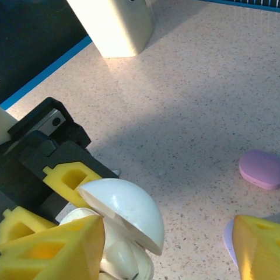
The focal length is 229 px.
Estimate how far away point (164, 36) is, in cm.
54.7
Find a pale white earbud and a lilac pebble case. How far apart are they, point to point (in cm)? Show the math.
Pale white earbud: pixel (119, 260), depth ≈ 9.3 cm
Lilac pebble case: pixel (262, 169), depth ≈ 27.5 cm
Gap across the image ≈ 13.8 cm
Depth gap = 27.5 - 9.3 = 18.2 cm
Total distance = √(gap across the image² + depth gap²) = √(13.8² + 18.2²) = 22.8 cm
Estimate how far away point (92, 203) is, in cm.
10.5
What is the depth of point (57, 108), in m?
0.147
